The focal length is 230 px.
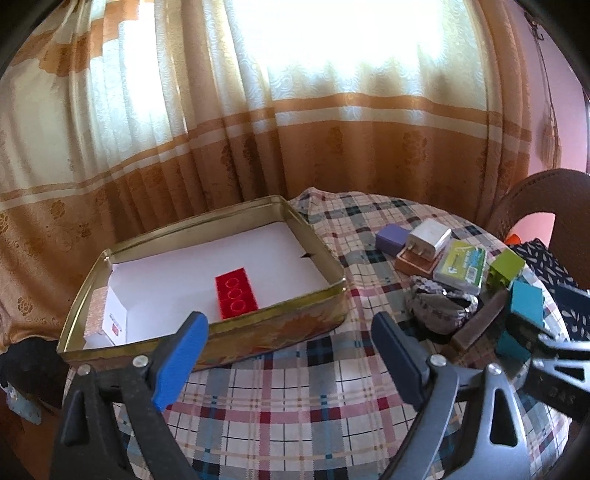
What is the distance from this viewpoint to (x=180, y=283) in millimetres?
245

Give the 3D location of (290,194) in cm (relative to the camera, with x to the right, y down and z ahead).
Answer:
(0.5, -15.3, 57.8)

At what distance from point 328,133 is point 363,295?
17.14 inches

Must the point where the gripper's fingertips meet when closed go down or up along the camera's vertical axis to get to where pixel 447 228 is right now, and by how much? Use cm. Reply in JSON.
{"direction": "up", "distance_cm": 6.2}

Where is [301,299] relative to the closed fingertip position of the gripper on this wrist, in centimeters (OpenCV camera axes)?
(0.9, -0.3, 2.0)

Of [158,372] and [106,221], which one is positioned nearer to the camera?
[158,372]

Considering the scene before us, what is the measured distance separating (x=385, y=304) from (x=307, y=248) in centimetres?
10.7

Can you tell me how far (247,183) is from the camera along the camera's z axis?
0.628 metres

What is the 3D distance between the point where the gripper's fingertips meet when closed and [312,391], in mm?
67

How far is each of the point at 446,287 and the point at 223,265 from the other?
9.45 inches

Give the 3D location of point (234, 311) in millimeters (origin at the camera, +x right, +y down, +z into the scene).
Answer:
(-43, 48, 174)

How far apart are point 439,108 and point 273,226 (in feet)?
1.621

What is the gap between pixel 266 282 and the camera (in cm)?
23.3

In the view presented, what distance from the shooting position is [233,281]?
0.685 feet

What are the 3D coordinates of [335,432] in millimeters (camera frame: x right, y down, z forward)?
(31, 117, 111)

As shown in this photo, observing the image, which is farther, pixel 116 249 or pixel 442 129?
pixel 442 129

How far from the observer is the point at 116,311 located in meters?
0.182

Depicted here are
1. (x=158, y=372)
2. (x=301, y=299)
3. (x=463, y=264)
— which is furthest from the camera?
(x=463, y=264)

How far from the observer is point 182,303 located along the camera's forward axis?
220mm

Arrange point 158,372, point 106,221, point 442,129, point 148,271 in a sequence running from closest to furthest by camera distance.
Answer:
point 158,372 → point 148,271 → point 442,129 → point 106,221

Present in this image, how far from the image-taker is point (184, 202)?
2.446 ft

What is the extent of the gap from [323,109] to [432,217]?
366 millimetres

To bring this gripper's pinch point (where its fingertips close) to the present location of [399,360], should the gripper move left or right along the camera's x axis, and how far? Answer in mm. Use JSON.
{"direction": "right", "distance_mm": 44}

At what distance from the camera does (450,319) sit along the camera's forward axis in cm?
13.2

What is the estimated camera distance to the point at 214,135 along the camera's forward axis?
53.2 centimetres

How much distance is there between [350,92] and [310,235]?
35.6 centimetres

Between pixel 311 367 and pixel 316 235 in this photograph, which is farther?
pixel 316 235
